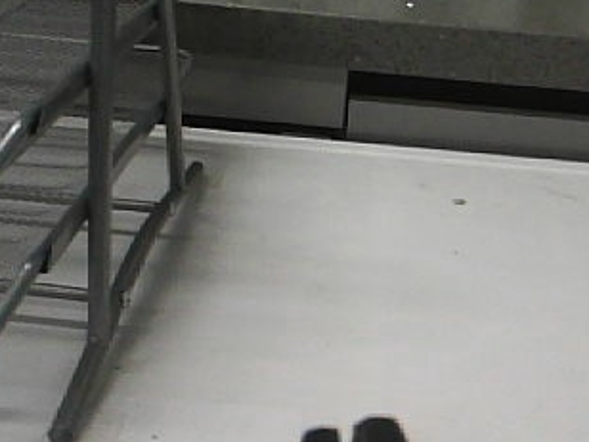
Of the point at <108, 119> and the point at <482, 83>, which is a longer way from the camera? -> The point at <482, 83>
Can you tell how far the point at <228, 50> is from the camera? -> 67.7 centimetres
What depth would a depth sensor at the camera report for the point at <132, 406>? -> 41.5 centimetres
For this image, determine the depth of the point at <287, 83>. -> 68.4 centimetres
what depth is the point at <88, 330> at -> 42.8 centimetres
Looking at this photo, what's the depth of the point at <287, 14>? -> 65.9 centimetres
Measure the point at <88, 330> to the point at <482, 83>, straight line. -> 36.7 centimetres
